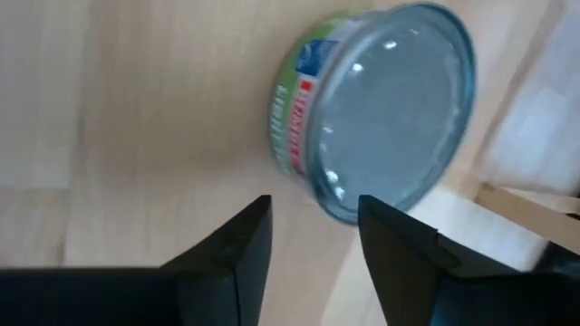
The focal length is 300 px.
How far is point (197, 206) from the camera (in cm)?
11.7
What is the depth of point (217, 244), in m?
0.069
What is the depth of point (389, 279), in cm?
8.9
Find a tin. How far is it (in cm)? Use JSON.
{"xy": [376, 108], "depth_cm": 10.3}
